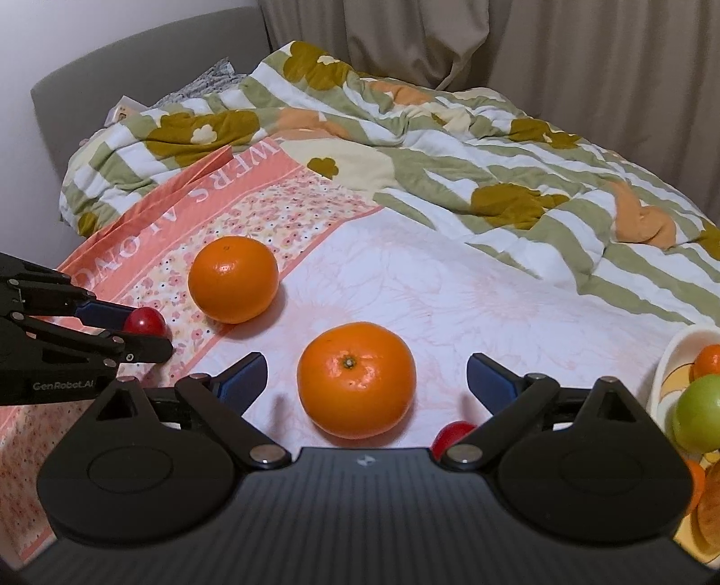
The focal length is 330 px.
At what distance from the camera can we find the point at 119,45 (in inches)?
28.58

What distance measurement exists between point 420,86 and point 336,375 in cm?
128.9

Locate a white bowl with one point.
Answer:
[671, 356]

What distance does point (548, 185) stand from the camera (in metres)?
0.64

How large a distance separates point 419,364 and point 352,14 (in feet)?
4.46

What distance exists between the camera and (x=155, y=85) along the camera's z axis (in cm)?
91.9

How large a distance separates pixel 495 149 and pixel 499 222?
0.32 metres

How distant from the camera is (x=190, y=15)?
2.972 ft

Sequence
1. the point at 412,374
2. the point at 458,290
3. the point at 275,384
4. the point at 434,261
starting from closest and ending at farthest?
the point at 412,374 → the point at 275,384 → the point at 458,290 → the point at 434,261

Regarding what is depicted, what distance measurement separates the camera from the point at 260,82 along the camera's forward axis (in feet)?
2.97

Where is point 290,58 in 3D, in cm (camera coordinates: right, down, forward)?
(-23.5, -70.1, 89.7)

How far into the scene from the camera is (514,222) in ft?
1.79

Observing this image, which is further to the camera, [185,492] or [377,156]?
[377,156]

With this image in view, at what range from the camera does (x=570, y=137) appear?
869 mm

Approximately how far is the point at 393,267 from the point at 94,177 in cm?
90.2

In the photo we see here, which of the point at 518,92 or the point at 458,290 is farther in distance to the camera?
the point at 518,92

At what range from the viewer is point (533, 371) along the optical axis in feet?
0.59

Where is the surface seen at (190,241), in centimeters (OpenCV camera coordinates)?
(-15.3, -3.1, 26.8)
